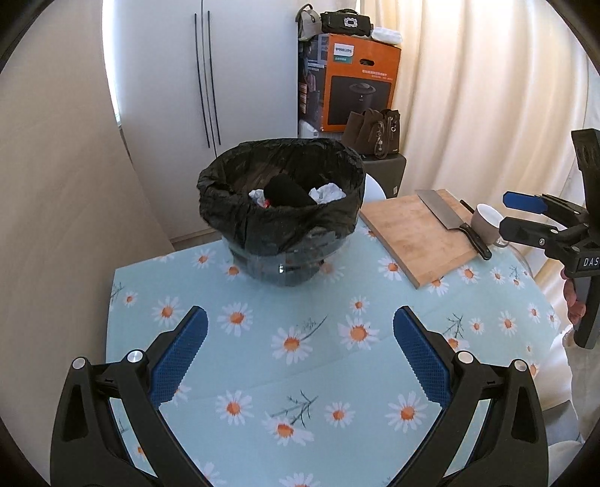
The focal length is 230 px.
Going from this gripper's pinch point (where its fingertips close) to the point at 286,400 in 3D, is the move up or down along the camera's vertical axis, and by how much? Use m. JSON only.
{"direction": "down", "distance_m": 0.178}

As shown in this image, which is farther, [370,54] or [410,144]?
[410,144]

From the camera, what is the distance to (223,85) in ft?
3.060

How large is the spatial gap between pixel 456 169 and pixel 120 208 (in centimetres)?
129.0

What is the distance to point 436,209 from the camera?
0.535 meters

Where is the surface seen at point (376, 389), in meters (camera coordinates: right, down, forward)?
(0.110, 0.208, 0.268)

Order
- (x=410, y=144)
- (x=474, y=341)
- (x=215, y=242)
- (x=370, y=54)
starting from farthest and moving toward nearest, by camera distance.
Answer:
1. (x=410, y=144)
2. (x=370, y=54)
3. (x=215, y=242)
4. (x=474, y=341)

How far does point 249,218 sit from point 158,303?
0.265 m

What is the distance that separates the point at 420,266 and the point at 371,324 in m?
0.161

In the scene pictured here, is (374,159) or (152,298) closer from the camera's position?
(152,298)

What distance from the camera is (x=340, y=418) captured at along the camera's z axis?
0.241 meters

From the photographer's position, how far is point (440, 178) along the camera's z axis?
0.921 m

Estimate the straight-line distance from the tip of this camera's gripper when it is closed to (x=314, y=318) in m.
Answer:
0.240

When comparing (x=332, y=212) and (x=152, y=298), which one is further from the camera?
(x=152, y=298)

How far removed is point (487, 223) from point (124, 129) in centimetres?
152.7

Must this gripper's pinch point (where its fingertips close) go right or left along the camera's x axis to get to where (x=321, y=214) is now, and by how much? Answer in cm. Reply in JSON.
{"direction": "right", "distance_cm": 2.5}

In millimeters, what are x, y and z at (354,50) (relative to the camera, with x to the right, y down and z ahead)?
(250, -885, 755)

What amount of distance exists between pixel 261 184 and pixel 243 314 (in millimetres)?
255

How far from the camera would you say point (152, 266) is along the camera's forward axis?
0.418 metres

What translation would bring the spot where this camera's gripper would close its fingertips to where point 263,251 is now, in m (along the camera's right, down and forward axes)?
(-0.045, -0.025, 0.161)

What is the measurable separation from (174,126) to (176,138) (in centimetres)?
7.0

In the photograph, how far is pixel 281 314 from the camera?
0.358 m

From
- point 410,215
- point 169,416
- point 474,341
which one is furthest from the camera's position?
point 410,215

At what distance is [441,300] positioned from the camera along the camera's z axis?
37.0 centimetres

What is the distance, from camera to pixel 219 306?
0.363m

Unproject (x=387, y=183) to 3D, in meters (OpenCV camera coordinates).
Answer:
(0.464, -0.314, 1.122)

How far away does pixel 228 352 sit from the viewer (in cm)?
30.7
